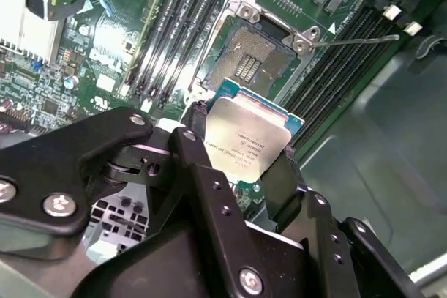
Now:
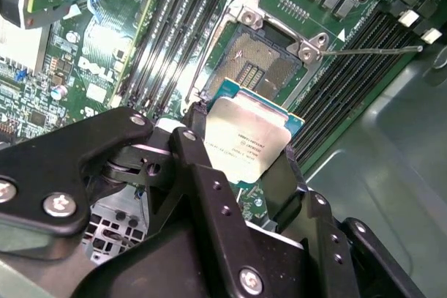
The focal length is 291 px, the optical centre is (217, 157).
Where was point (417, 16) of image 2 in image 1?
[399, 10]
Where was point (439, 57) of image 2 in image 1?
[420, 48]
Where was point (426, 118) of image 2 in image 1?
[409, 103]
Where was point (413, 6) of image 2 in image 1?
[397, 2]
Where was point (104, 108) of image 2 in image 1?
[113, 98]
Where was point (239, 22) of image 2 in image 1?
[238, 16]
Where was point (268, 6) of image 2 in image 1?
[265, 2]
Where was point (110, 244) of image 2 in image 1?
[116, 227]
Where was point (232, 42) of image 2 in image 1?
[231, 34]
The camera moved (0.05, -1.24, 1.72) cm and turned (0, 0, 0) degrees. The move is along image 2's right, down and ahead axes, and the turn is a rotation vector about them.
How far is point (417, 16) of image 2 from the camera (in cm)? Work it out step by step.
Match in image 1: (399, 10)
Lens distortion: small
Corrected for the turn = (399, 10) rotated by (0, 0, 0) degrees = (399, 10)
Disparity in x = 399 − 417 = -18 px
Pixels from centre = 399 − 217 = 182 px
Depth = (focal length × move right − pixels from centre × move ahead) ÷ disparity = (291 × 0.05 − 182 × 1.72) ÷ (-18) = (14.55 − 313.04) ÷ (-18) = -298.49 ÷ (-18) = 16.6 cm
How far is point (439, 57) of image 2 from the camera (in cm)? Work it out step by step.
Match in image 1: (420, 48)
Lens distortion: small
Corrected for the turn = (420, 48) rotated by (0, 0, 0) degrees = (420, 48)
Disparity in x = 420 − 439 = -19 px
Pixels from centre = 420 − 217 = 203 px
Depth = (focal length × move right − pixels from centre × move ahead) ÷ disparity = (291 × 0.05 − 203 × 1.72) ÷ (-19) = (14.55 − 349.16) ÷ (-19) = -334.61 ÷ (-19) = 17.6 cm
